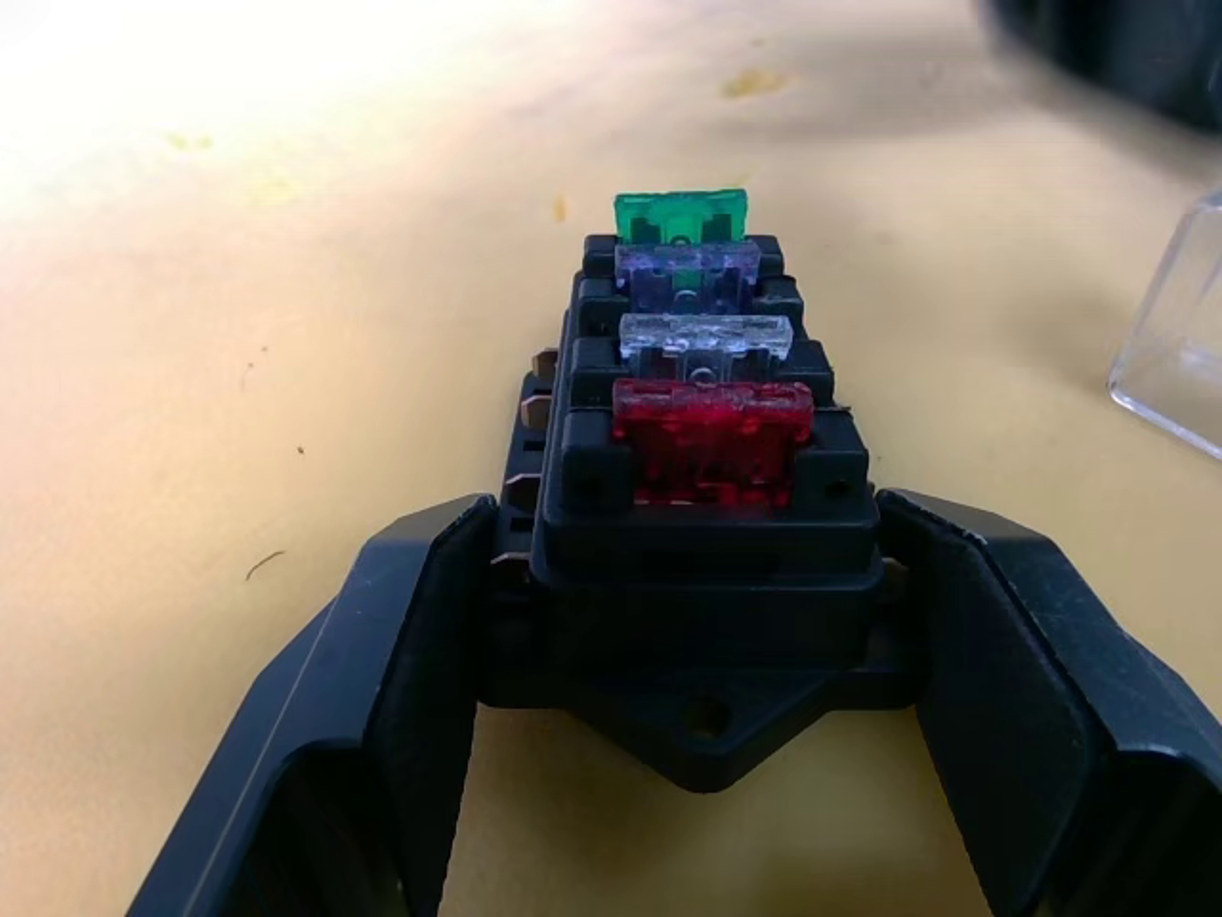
Report the longest visible dimension of the red fuse at (711, 444).
a. 0.7 inches b. 1.4 inches
Answer:
a.
What distance separates the red fuse at (711, 444) from the camera?
a. 1.5 inches b. 0.8 inches c. 3.0 inches
Answer:
c.
I'd like to know the width of the red fuse at (711, 444). Answer in inches.
Answer:
0.5 inches
